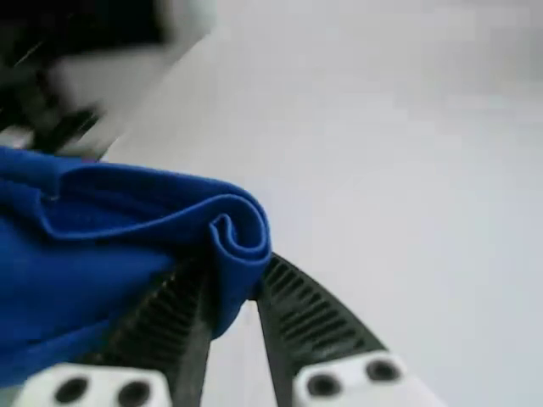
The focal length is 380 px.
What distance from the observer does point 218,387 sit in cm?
62.4

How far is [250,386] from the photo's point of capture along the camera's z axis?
609 mm

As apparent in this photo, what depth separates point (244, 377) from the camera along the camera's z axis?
0.622m

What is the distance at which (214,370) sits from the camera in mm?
644

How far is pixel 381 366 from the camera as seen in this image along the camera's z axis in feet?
0.268
